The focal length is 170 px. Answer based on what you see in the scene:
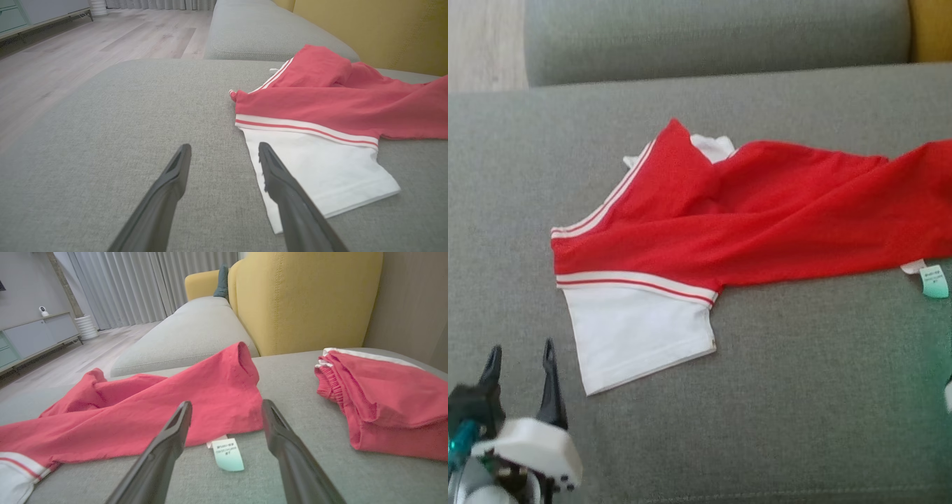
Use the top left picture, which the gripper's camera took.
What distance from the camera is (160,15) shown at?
8.511 ft

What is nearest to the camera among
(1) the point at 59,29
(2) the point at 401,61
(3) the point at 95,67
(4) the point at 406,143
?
(4) the point at 406,143

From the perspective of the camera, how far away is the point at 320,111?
0.206m

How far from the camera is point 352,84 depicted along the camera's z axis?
0.870 ft

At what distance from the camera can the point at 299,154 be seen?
18.2 cm

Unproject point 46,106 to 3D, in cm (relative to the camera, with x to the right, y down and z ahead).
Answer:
(-91.5, -13.8, 84.0)

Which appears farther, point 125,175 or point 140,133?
point 140,133

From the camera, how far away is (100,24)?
2.106 m

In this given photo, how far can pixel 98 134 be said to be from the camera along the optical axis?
20.5cm

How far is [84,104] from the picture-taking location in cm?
25.5

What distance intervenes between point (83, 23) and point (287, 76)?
10.066 ft

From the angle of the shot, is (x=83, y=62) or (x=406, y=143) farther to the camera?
(x=83, y=62)

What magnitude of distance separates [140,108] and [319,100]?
238mm

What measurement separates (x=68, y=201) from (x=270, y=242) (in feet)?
0.586

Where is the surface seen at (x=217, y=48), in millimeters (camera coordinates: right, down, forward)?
(-21, -286, 570)

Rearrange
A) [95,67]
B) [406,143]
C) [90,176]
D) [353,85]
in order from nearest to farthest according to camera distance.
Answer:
[90,176], [406,143], [353,85], [95,67]

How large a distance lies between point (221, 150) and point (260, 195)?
6.1cm

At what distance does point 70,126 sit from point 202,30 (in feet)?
7.178

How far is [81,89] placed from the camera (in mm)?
298

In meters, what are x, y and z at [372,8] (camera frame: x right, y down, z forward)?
(0.538, -0.450, 0.578)

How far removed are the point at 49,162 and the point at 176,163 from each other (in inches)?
7.39

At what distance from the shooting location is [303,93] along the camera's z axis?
0.703 feet

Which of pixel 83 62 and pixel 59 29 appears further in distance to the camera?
pixel 59 29
